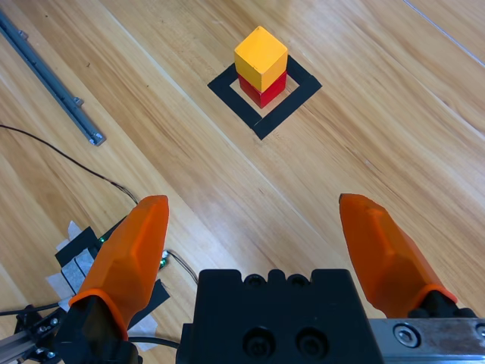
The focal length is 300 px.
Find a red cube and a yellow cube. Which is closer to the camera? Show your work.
Red cube: pixel (261, 98), depth: about 34.5 cm
Yellow cube: pixel (261, 56), depth: about 29.5 cm
Comparison: 29.5 < 34.5
Closer to the camera: yellow cube
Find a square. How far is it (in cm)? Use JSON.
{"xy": [261, 125], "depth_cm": 36.6}
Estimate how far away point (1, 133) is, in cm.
39.3
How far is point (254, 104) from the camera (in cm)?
37.1
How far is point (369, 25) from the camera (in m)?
0.373
